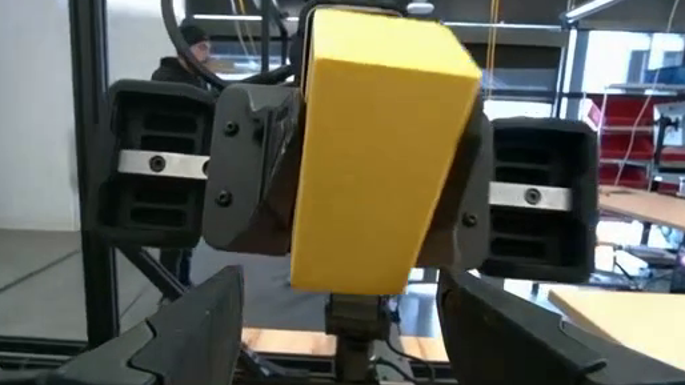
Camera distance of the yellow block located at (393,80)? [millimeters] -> It's 77 millimeters away.
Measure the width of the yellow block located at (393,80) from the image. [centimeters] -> I'd say 2.9 centimeters.
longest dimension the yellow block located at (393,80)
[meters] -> Roughly 0.064 meters.
